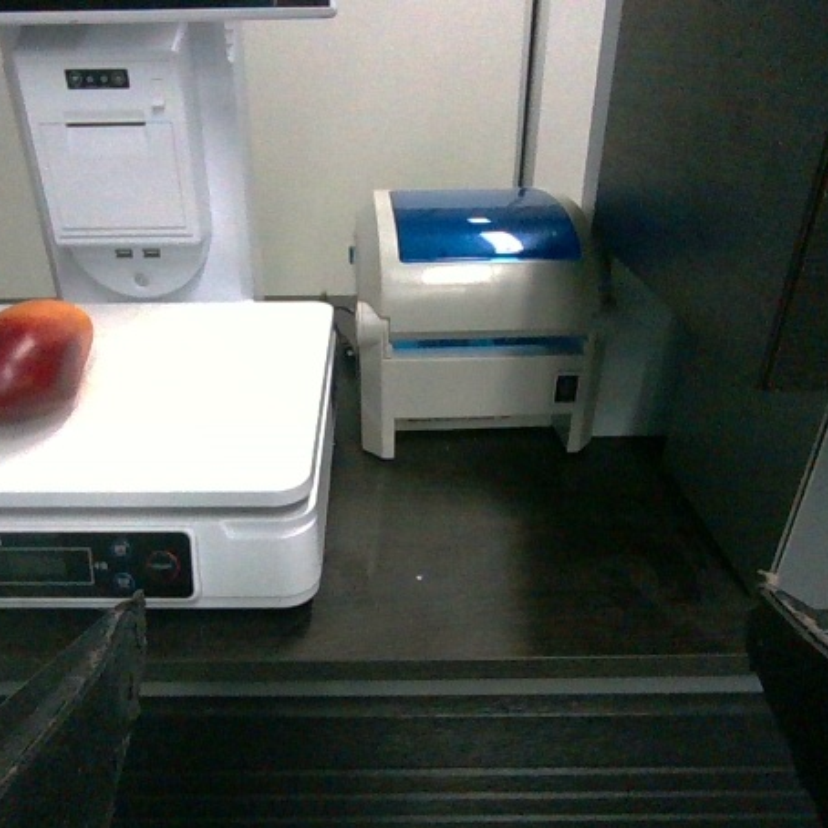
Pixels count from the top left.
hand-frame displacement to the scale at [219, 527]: 0.085 m left, then 0.144 m down, then 0.219 m forward.
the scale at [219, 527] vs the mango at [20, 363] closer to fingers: The scale.
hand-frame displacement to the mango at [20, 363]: 0.195 m left, then 0.082 m down, then 0.278 m forward.
